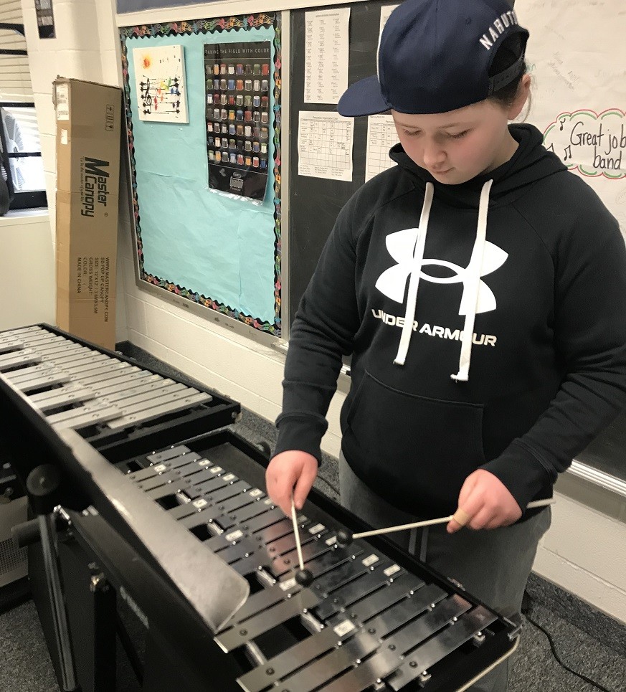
Query: Judging from the image, how far is the cardboard box @ [87, 208] from the bulletin board @ [209, 161]?
Result: About 76 cm
Query: What is the length of the bulletin board @ [209, 161] at its widest or tallest, whichever is longer?
Result: About 117 cm
Query: For the cardboard box, is its width over 12 cm?
Result: Yes
